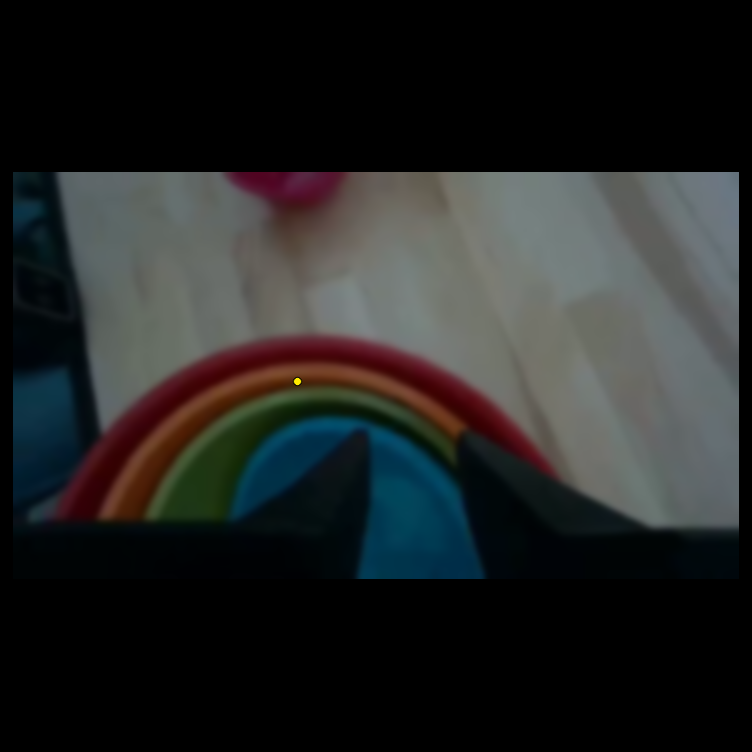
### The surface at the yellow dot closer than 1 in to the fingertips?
No.

